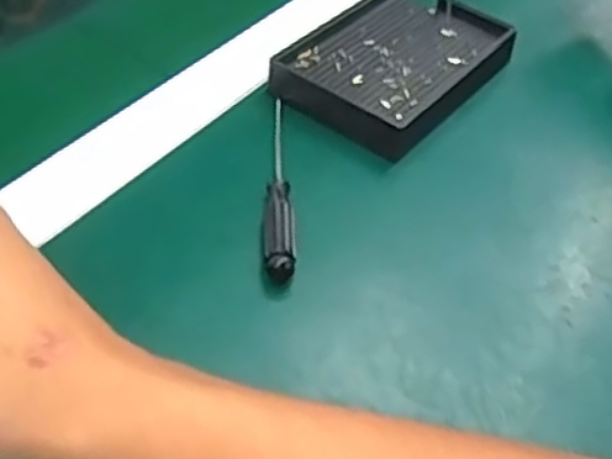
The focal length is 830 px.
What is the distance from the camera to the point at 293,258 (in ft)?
1.213

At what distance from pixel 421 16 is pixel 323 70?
9.4 centimetres

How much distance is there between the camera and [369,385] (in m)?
0.342

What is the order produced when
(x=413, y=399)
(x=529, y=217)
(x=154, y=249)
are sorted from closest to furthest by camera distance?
(x=413, y=399) < (x=154, y=249) < (x=529, y=217)

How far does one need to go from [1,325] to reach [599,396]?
0.759 ft

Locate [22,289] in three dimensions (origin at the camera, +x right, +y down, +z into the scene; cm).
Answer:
(-9.2, 1.9, 28.2)

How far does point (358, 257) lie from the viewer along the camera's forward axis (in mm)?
388

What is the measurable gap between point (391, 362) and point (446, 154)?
14.1cm

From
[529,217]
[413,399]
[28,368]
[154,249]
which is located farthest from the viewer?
[529,217]

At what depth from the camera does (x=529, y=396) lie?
34.0 centimetres

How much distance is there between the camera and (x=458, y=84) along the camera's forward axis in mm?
470

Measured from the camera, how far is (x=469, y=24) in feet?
1.650

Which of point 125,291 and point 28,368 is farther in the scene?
point 125,291

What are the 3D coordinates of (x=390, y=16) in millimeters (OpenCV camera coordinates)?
(53, -134, 516)

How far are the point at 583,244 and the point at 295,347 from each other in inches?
6.07

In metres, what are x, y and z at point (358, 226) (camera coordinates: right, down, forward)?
(0.026, -0.002, 0.402)

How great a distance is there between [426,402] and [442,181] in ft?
0.455

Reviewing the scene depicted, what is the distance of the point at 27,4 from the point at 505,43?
908mm

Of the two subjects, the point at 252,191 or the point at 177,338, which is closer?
the point at 177,338

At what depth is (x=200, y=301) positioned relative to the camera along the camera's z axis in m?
0.365

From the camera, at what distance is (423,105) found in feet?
1.482

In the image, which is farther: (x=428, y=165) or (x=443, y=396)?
(x=428, y=165)

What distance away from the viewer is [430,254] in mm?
395
